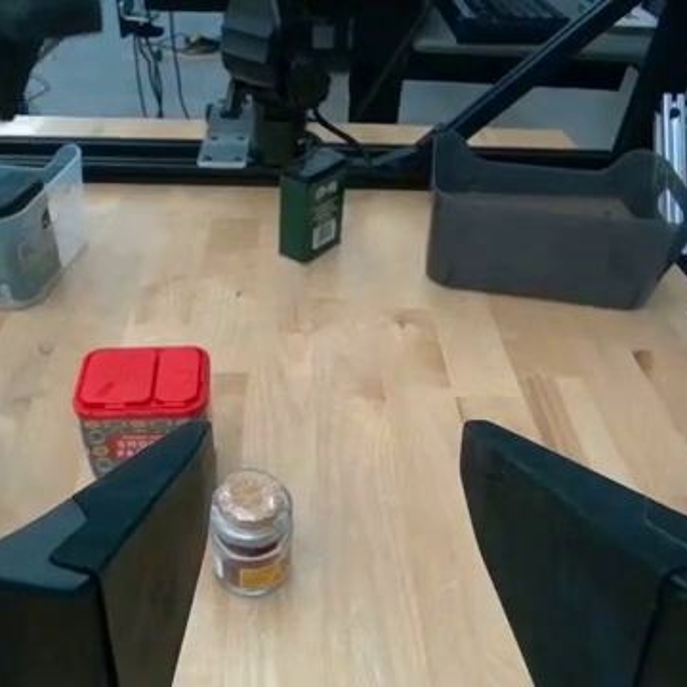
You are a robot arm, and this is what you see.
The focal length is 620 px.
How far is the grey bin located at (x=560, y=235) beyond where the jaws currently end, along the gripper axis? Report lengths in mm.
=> 367 mm
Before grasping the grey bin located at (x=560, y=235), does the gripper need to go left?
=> No
